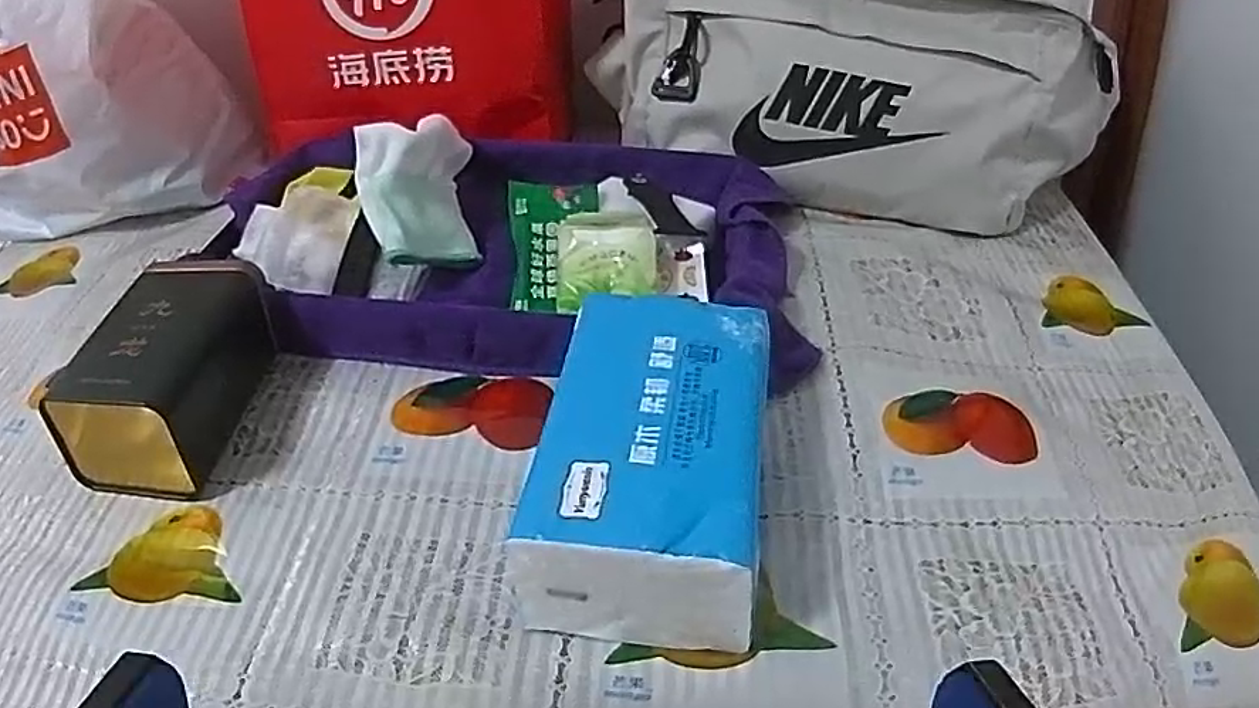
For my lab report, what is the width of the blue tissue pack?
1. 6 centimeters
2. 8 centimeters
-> 2
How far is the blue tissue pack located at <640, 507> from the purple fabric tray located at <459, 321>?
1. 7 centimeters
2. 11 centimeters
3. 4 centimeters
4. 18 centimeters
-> 4
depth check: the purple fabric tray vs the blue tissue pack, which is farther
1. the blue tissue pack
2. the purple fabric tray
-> 2
